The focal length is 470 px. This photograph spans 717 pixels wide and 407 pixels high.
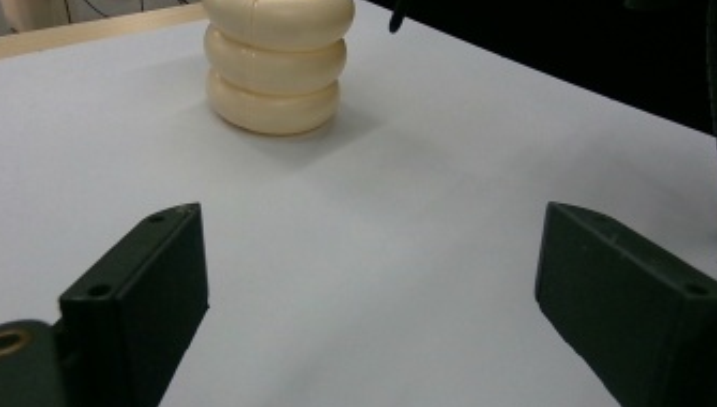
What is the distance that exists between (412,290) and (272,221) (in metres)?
0.089

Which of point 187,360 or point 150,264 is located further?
point 187,360

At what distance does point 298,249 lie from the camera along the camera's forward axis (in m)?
0.258

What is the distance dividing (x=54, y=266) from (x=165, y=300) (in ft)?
0.591

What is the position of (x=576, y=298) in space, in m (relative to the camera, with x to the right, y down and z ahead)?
(0.041, 0.018, 0.089)

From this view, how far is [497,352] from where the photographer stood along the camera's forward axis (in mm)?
230

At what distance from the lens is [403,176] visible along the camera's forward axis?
329 millimetres

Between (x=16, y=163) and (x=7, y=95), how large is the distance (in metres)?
0.089

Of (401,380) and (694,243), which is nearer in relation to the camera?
(401,380)

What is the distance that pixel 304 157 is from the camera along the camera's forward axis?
32.6 cm

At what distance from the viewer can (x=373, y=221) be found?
0.943 ft

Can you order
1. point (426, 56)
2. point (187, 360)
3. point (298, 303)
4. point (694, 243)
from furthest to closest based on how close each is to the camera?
point (426, 56) > point (694, 243) > point (298, 303) > point (187, 360)

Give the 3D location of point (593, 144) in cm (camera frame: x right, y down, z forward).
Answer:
(20.7, -5.2, 41.8)

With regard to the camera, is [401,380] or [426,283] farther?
[426,283]

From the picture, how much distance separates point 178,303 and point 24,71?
0.366 m

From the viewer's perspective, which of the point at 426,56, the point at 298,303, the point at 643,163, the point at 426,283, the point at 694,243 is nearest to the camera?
the point at 298,303

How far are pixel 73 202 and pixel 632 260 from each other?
0.271m

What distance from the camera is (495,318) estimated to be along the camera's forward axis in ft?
0.808

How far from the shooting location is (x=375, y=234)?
10.98 inches

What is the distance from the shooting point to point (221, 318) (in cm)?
21.5

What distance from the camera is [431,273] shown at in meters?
0.263

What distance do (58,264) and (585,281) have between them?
23.1cm

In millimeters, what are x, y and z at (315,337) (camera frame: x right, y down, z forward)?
(-20, 63, 218)
